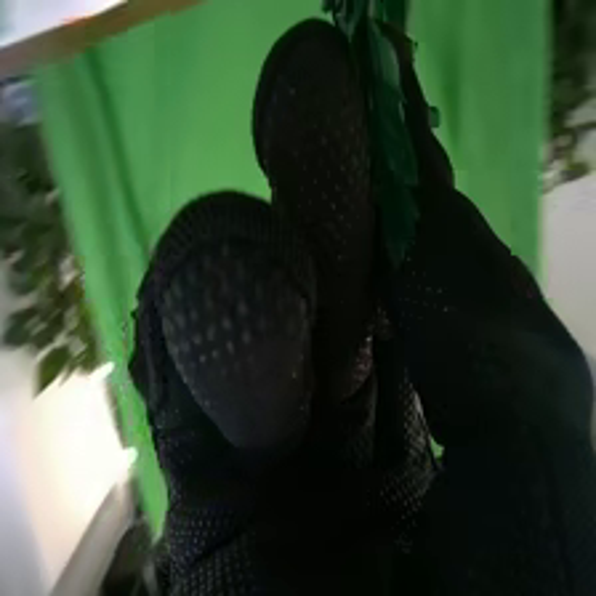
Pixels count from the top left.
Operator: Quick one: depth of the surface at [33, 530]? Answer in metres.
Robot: About 2.372 metres
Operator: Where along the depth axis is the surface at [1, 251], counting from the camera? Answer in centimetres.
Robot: About 215.3 centimetres
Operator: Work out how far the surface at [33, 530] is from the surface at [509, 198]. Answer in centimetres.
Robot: About 342.5 centimetres
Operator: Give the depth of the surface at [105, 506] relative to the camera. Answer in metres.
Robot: About 2.991 metres
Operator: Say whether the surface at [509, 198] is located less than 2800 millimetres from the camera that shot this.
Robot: Yes
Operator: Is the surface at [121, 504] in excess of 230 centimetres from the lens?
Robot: Yes
